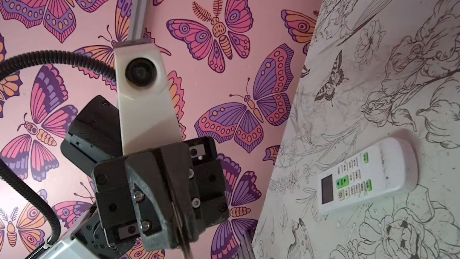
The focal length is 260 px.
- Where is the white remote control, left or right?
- Right.
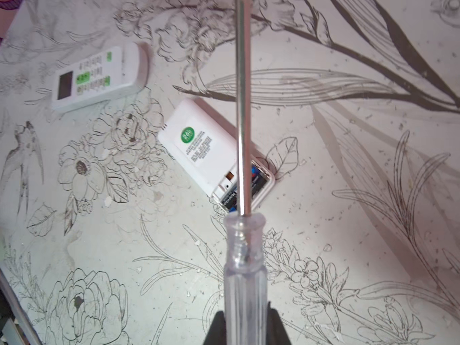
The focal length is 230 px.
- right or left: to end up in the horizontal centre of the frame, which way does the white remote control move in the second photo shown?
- Right.
